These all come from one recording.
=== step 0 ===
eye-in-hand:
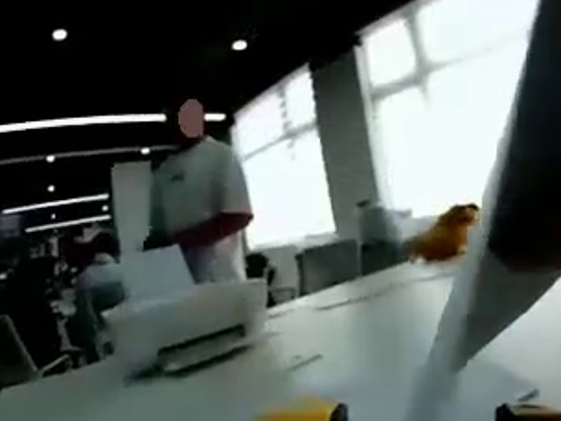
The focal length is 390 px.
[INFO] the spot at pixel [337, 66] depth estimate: 11.2 ft
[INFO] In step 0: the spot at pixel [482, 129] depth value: 7.7 ft
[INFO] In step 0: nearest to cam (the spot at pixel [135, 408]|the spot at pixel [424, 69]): the spot at pixel [135, 408]
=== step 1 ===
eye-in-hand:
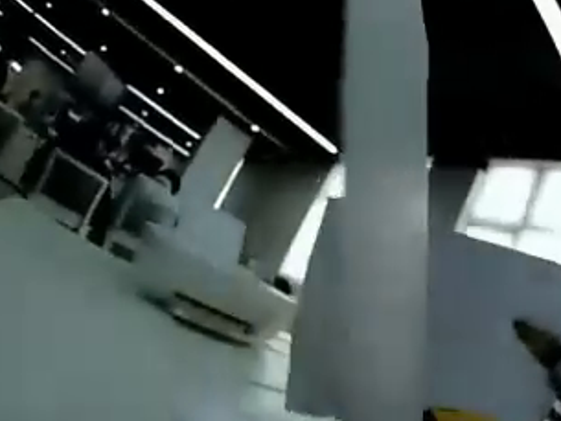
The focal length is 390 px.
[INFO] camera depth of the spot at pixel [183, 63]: 16.4 ft
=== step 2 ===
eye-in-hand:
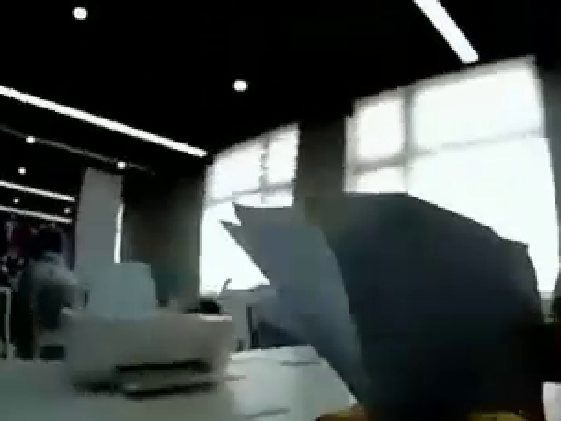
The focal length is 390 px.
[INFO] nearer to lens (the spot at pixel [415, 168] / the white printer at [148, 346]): the white printer at [148, 346]
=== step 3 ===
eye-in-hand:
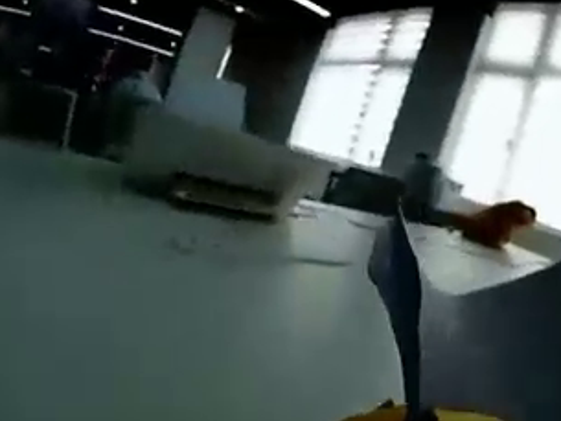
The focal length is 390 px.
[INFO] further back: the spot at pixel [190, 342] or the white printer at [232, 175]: the white printer at [232, 175]
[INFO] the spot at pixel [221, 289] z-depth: 1.2 ft
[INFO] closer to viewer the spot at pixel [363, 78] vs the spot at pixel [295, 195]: the spot at pixel [295, 195]
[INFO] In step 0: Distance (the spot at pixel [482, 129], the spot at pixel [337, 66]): 5.2 ft
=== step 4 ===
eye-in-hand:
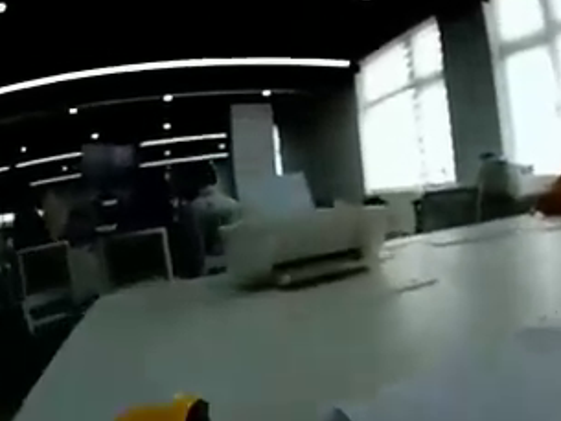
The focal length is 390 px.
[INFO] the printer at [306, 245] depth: 3.1 ft
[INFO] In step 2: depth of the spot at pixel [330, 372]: 3.1 ft
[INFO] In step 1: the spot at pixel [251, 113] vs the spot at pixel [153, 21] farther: the spot at pixel [251, 113]
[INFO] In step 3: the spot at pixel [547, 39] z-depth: 7.1 ft
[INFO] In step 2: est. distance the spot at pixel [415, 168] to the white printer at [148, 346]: 8.3 ft
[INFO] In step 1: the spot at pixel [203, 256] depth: 2.9 ft
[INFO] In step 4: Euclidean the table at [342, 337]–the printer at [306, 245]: 1.5 ft
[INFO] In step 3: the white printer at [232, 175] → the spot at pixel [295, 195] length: 0.5 ft
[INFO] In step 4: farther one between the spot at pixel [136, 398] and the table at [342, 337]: the table at [342, 337]
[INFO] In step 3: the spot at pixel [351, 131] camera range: 12.7 ft
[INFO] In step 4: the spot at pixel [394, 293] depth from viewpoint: 2.2 ft
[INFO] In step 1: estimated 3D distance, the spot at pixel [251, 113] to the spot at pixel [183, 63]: 4.3 ft
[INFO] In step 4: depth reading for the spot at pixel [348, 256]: 3.3 ft
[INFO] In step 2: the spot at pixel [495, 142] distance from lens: 7.8 ft
